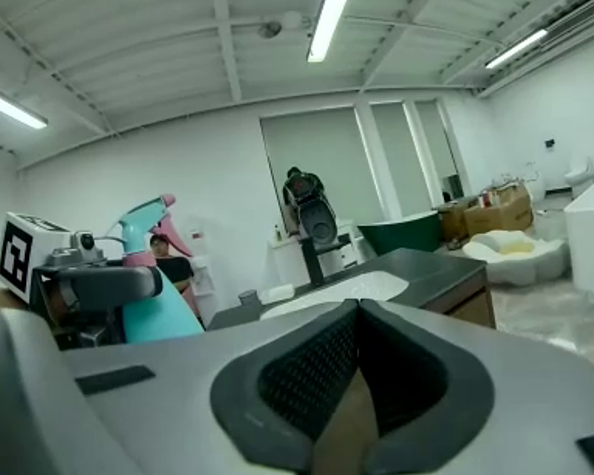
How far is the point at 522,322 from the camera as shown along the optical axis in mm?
1026

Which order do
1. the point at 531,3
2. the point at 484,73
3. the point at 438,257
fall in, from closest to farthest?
the point at 438,257 < the point at 531,3 < the point at 484,73

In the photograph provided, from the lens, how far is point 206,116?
9.853ft

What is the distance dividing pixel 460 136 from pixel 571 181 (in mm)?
2200

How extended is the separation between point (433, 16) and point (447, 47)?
0.933 metres

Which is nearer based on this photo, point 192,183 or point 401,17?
point 401,17

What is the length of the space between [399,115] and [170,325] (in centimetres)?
433.4

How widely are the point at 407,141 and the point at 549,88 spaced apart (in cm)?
290.0

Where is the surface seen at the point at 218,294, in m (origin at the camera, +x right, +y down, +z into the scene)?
(-0.954, 0.704, 2.958)

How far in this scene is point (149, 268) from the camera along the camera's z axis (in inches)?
7.23

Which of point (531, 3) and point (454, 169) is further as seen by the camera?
point (454, 169)

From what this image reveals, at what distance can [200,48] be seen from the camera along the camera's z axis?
6.326 feet

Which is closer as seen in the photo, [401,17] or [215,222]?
[401,17]

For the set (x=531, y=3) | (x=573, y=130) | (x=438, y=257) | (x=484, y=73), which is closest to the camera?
(x=438, y=257)

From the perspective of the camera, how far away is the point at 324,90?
298.3 centimetres

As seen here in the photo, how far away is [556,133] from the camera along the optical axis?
7.260ft

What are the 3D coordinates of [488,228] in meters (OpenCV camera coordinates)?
(2.330, -0.011, 2.304)

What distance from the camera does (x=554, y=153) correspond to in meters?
2.395

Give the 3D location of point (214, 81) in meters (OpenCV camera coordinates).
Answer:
(-1.140, -1.869, 2.554)

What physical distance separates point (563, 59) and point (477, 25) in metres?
1.902

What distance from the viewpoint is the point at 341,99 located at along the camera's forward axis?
10.623ft

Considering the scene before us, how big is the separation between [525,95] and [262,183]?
4998mm

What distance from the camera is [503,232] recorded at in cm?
182.0
